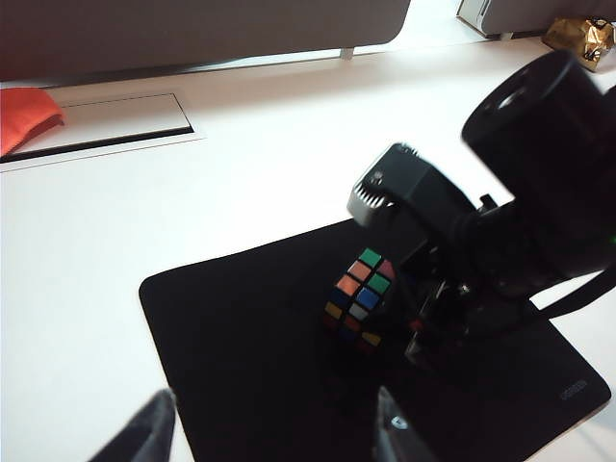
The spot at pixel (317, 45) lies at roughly 0.717m from the camera.
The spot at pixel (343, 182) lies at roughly 0.557m from the camera.
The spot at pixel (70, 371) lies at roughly 0.351m from the camera.
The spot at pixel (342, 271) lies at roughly 0.458m from the camera.
